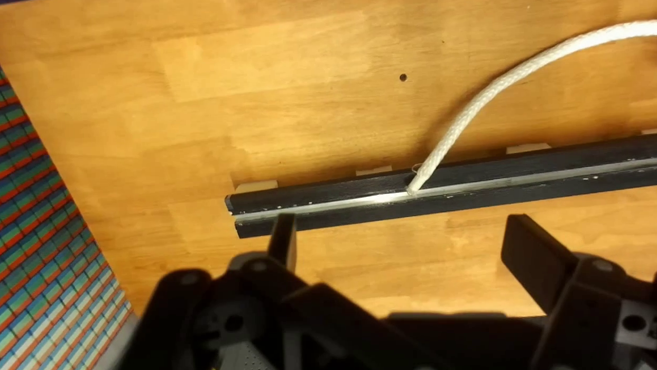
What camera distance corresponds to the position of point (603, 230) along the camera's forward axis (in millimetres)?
574

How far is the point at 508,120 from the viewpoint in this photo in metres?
0.508

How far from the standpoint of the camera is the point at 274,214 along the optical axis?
1.744 ft

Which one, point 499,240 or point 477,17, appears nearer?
point 477,17

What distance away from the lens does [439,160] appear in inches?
19.33

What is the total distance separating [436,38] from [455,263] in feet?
1.144

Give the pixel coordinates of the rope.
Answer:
(481,100)

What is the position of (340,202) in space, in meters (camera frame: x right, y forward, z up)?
(0.016, 0.518, -0.023)

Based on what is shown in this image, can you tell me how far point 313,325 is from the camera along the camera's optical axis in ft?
0.276

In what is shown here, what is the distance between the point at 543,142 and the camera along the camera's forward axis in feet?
1.701

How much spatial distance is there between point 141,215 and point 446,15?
1.731ft

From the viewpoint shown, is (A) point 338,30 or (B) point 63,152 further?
(B) point 63,152

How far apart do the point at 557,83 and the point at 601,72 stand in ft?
0.162

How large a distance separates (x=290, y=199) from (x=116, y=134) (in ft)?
0.887

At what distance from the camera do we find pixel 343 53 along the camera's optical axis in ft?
1.577

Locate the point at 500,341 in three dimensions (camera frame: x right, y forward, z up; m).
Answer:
(0.039, 0.087, -0.035)

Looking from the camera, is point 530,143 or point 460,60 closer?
point 460,60

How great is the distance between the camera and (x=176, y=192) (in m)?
0.594
